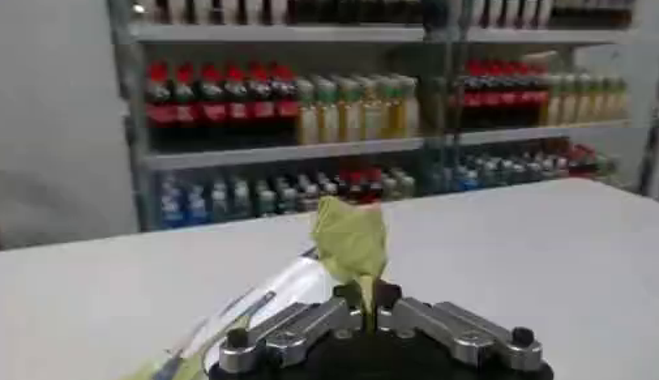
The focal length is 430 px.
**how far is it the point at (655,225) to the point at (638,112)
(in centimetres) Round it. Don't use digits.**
Two hundred seven centimetres

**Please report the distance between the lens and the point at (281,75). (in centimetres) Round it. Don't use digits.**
One hundred thirty-three centimetres

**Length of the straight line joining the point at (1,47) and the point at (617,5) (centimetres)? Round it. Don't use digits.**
Two hundred thirty centimetres

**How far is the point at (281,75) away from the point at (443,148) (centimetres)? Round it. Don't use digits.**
Fifty-seven centimetres

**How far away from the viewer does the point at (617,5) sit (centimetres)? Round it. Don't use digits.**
One hundred sixty-three centimetres

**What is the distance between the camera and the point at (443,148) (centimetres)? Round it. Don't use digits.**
One hundred forty-one centimetres

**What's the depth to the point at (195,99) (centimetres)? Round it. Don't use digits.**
One hundred twenty-five centimetres

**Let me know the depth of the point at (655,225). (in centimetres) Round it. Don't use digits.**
Sixty centimetres

